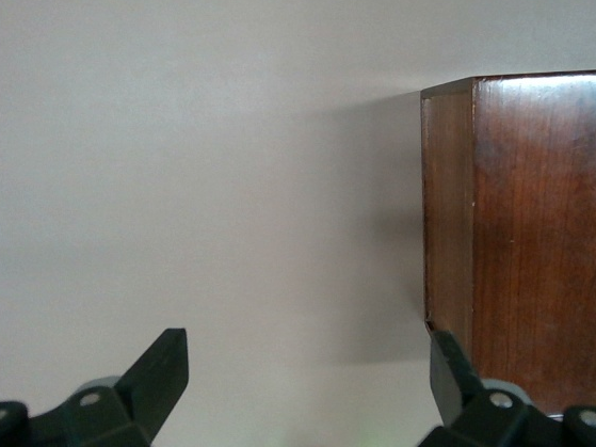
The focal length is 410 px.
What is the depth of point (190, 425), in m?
0.664
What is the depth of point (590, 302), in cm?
40.0
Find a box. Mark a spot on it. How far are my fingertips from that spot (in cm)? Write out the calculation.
Where the fingertips would meet: pixel (308, 351), depth: about 16.4 cm
Box: pixel (556, 244), depth: about 38.8 cm
Forward = object depth - fingertip depth = 38.8 - 16.4 = 22.4 cm
Right of the fingertips: about 21.9 cm
Down from the fingertips: about -1.6 cm
Distance = sqrt(forward^2 + right^2 + down^2) = sqrt(22.4^2 + 21.9^2 + (-1.6)^2) = 31.4 cm
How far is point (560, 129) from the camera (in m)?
0.368
